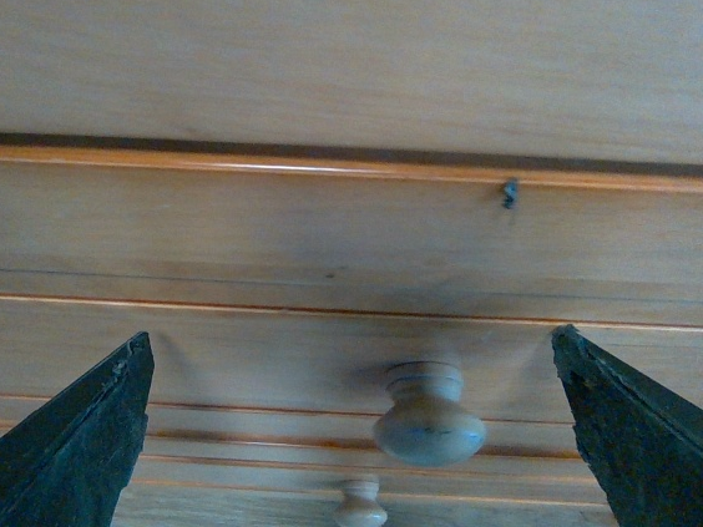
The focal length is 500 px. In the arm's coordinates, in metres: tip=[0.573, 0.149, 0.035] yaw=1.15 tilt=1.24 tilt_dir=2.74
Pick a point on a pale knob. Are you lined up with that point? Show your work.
Pale knob: pixel (428, 411)
Going straight down, the gripper lands at: (344, 345)
Offset right in the image ~ 0.019 m
Offset up in the image ~ -0.008 m
Image right, in the arm's axes = (cos(yaw), sin(yaw)) = (cos(1.15), sin(1.15)) = (0.408, 0.913)
Image up, in the arm's axes = (-sin(yaw), cos(yaw)) = (-0.913, 0.408)
Move = offset right * image right + offset up * image up = 0.019 * (0.408, 0.913) + (-0.008) * (-0.913, 0.408) = (0.015, 0.014) m
New position = tip + move = (0.573, 0.149) + (0.015, 0.014) = (0.588, 0.163) m
Distance to move = sqrt(0.015**2 + 0.014**2) = 0.021 m
Lined up (within 0.02 m)? 0.021 >= 0.02, so no
